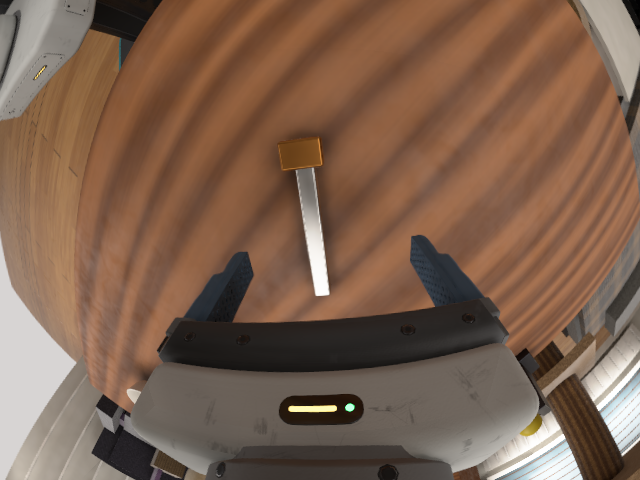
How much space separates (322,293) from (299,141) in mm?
125

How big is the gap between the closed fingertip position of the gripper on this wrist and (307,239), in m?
0.03

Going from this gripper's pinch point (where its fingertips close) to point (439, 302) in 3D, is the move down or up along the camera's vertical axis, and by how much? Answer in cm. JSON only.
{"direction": "down", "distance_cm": 2.0}

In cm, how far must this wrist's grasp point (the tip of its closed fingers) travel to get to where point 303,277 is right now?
6.2

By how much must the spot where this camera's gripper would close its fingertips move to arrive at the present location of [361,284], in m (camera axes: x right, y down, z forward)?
(0.031, 0.029, 0.055)

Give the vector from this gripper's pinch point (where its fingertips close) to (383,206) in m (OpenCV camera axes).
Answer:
(0.044, -0.038, 0.025)

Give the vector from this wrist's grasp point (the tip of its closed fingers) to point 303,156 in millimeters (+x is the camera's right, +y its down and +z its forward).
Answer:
(-17, -64, -15)

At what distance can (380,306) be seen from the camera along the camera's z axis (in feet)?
0.75

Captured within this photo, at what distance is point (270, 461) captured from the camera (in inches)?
1.21

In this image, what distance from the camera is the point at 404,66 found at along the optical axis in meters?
0.14

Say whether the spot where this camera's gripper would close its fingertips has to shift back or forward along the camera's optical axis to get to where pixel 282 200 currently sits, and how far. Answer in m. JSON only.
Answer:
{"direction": "forward", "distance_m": 0.026}

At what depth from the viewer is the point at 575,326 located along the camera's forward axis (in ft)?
3.01

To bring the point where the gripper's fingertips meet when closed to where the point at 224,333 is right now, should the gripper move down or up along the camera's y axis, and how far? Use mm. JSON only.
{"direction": "down", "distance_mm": 20}

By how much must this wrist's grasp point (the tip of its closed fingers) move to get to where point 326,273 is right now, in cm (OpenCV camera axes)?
(-0.1, 1.6, 3.5)

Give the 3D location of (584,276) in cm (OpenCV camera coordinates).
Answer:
(40.3, 5.6, 21.2)

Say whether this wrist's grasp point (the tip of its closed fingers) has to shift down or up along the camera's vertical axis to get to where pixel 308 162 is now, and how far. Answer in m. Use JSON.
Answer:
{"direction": "up", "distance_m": 0.060}

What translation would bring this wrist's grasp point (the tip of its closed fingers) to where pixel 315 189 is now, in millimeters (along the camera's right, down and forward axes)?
(-10, -47, 7)

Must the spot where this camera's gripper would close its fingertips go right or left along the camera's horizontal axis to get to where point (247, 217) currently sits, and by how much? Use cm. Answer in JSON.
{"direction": "left", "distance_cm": 6.6}

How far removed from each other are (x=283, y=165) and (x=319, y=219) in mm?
49
